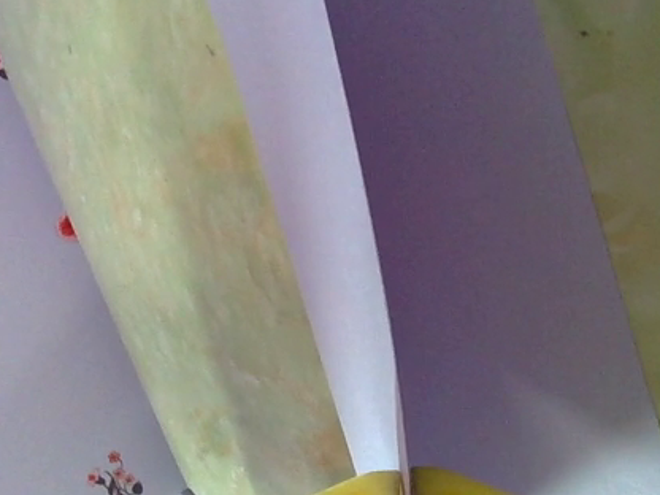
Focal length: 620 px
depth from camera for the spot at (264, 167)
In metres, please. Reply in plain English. The spot at (264, 167) sits about 0.172 m away.
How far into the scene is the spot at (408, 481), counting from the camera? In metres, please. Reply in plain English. I'd say 0.083 m.
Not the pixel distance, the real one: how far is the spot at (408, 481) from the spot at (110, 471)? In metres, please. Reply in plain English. Estimated: 0.674 m.
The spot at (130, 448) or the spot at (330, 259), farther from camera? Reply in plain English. The spot at (130, 448) is further.
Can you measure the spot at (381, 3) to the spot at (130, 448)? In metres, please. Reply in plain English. Roughly 0.677 m.
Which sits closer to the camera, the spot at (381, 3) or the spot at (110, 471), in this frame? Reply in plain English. It's the spot at (381, 3).
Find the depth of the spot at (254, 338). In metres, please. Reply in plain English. Approximately 0.240 m.
